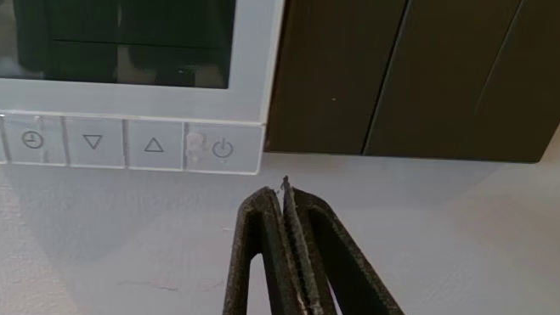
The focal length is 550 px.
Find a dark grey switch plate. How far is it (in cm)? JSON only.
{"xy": [422, 44], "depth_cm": 13.8}
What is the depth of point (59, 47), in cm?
12.9
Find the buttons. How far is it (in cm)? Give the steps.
Position in the image: (104, 142)
Endpoints: (67, 143), (123, 143)
Size in the image = 123 - 67 = 56 px
Actual size: about 1.5 cm
Distance = focal length * actual size / size in the image = 550 * 1.5 / 56 = 14.7 cm
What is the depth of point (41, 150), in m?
0.15
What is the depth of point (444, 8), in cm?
13.2
